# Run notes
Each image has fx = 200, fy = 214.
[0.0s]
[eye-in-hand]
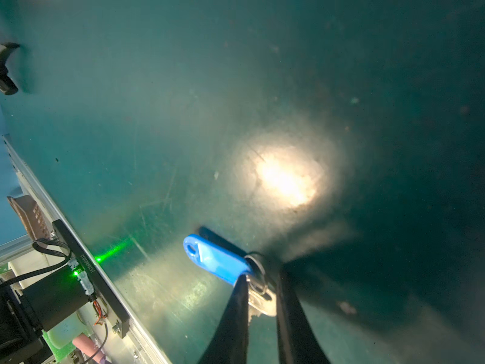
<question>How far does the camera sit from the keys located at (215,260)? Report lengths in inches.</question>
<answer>4.6 inches.</answer>
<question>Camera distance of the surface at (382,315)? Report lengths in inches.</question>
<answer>2.9 inches.</answer>
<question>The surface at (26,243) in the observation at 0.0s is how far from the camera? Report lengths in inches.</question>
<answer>22.9 inches.</answer>
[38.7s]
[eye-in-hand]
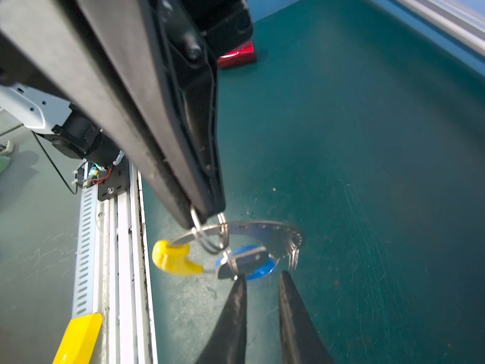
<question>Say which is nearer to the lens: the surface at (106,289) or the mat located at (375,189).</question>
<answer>The mat located at (375,189).</answer>
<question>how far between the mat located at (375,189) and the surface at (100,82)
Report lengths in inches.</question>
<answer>14.9 inches.</answer>
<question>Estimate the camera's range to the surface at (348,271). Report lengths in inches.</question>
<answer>11.7 inches.</answer>
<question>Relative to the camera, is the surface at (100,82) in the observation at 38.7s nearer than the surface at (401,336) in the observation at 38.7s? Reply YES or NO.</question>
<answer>YES.</answer>
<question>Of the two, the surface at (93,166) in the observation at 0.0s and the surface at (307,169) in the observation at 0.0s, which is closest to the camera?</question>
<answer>The surface at (307,169) in the observation at 0.0s.</answer>
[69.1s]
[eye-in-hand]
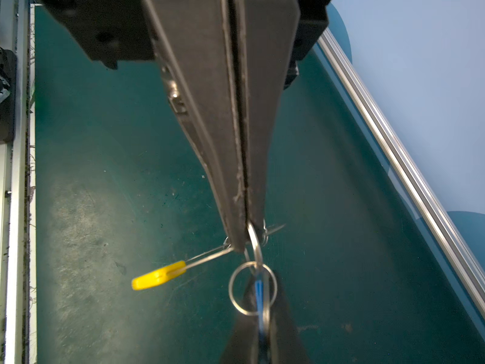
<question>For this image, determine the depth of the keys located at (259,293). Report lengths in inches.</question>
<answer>3.3 inches.</answer>
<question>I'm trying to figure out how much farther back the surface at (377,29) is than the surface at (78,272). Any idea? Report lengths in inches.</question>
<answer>4.8 inches.</answer>
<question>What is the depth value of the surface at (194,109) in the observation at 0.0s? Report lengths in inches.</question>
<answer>3.6 inches.</answer>
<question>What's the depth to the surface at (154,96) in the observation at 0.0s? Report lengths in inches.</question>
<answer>4.2 inches.</answer>
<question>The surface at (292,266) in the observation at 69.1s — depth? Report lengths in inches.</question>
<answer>15.2 inches.</answer>
